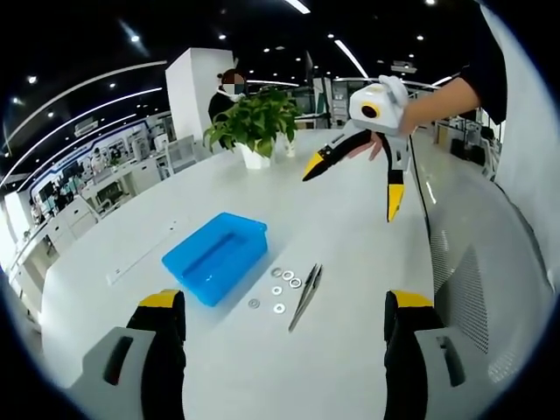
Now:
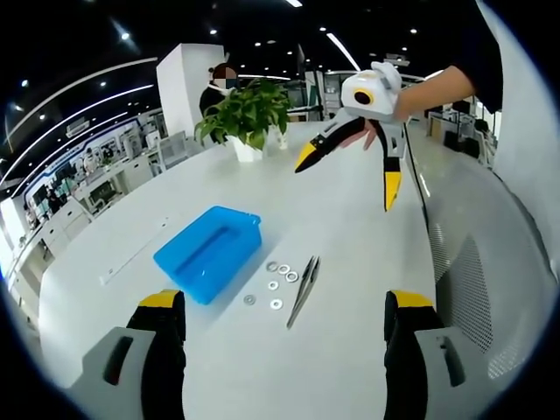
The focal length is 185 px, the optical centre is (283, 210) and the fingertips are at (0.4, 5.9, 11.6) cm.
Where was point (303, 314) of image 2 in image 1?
[305, 319]
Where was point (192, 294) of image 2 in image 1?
[199, 296]
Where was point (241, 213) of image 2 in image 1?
[248, 220]
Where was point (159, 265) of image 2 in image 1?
[167, 268]
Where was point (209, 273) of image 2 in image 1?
[216, 277]
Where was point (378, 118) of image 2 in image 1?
[384, 131]
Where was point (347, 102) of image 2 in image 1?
[355, 115]
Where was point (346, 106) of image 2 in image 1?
[354, 118]
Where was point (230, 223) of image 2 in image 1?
[237, 229]
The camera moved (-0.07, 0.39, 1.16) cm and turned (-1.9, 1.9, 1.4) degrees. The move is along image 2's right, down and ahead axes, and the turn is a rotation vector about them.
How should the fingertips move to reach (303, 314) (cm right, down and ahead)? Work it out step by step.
In image 1: (305, 319)
Lens distortion: too large to triangulate
Depth ≈ 20.3 cm
Right of the camera ≈ 2.5 cm
Down from the camera ≈ 13.0 cm
Offset = (right, down, depth) - fingertips = (2.5, 13.0, 20.3) - (0.4, 5.9, 11.6) = (2.1, 7.1, 8.7) cm
Is that point where the fingertips would close? no
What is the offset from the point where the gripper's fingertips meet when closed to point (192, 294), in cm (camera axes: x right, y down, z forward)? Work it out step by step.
In image 1: (199, 296)
Lens distortion: too large to triangulate
Depth ≈ 20.4 cm
Right of the camera ≈ -11.9 cm
Down from the camera ≈ 11.1 cm
Offset = (right, down, depth) - fingertips = (-11.9, 11.1, 20.4) - (0.4, 5.9, 11.6) = (-12.3, 5.2, 8.8) cm
Is that point where the fingertips would close? no
